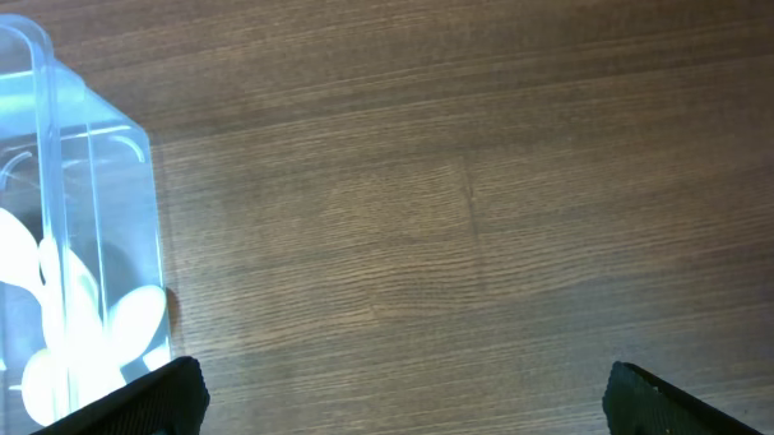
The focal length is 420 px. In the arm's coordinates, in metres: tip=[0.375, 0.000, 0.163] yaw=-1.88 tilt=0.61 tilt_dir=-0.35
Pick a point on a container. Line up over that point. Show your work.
Container: at (83, 311)
Going straight down, the gripper lands at: (397, 332)
Gap right in the picture ≈ -0.186 m
Gap up in the picture ≈ 0.012 m
Picture right, in the arm's axes = (cos(yaw), sin(yaw)) = (cos(-1.88), sin(-1.88)) = (-0.304, -0.953)
Picture up, in the arm's axes = (-sin(yaw), cos(yaw)) = (0.953, -0.304)
Move = gap right * picture right + gap up * picture up = -0.186 * (-0.304, -0.953) + 0.012 * (0.953, -0.304) = (0.068, 0.174) m
New position = tip + move = (0.375, 0.000) + (0.068, 0.174) = (0.443, 0.174) m
Distance to move = sqrt(0.068^2 + 0.174^2) = 0.187 m
Already lined up (within 0.02 m)? 0.187 >= 0.02, so no
